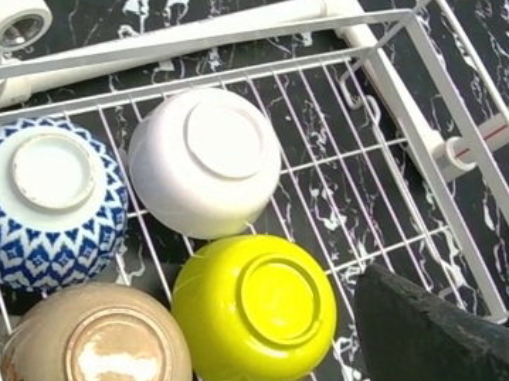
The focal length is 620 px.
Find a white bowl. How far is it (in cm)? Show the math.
Position in the image: (202, 143)
Opposite edges: (153, 215), (258, 110)
Size in pixels = √((258 − 153)² + (215 − 110)²) = 148 px
Real size ≈ 10.2 cm
Depth = focal length × real size ÷ size in pixels = 620 × 10.2 ÷ 148 = 42.7 cm
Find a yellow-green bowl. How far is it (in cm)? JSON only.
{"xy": [251, 299], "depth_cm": 37.2}
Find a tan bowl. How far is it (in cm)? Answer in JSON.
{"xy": [97, 360], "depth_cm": 31.6}
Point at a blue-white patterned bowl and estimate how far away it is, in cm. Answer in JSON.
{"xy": [34, 179], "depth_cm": 34.8}
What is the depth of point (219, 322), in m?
0.370
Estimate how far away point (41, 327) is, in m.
0.321
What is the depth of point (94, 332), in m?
0.322
